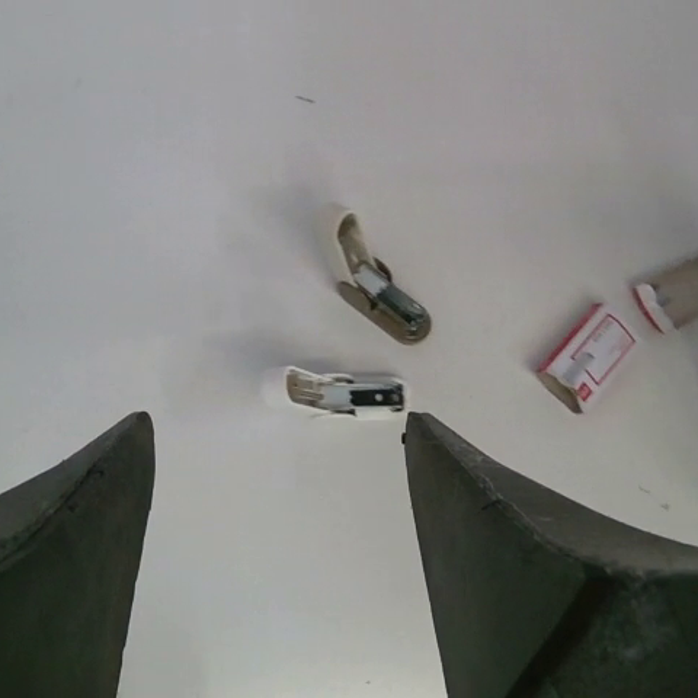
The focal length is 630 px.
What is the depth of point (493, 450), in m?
0.400
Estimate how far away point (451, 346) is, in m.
0.414
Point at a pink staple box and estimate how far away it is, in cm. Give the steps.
Pixel: (585, 362)
Opposite edges: (557, 396), (624, 321)
Size in pixels = √((624 − 557)² + (396 − 321)²) = 101 px
True size ≈ 6.8 cm
Depth = focal length × true size / size in pixels = 630 × 6.8 / 101 = 42.4 cm
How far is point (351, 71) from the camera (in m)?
0.458
